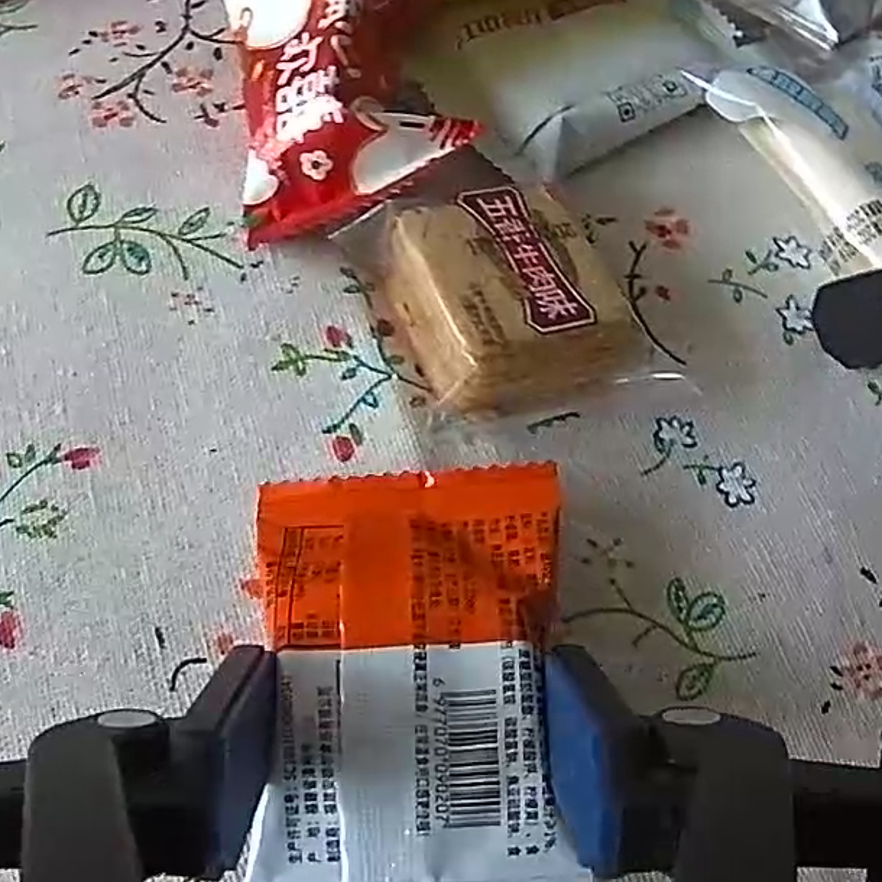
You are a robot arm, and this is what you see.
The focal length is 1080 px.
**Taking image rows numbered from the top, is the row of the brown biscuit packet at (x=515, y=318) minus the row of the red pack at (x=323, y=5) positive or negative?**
Positive

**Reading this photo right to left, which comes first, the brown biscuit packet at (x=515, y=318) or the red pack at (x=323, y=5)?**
The brown biscuit packet

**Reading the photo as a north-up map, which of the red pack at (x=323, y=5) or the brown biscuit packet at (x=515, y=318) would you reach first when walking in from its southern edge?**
The brown biscuit packet

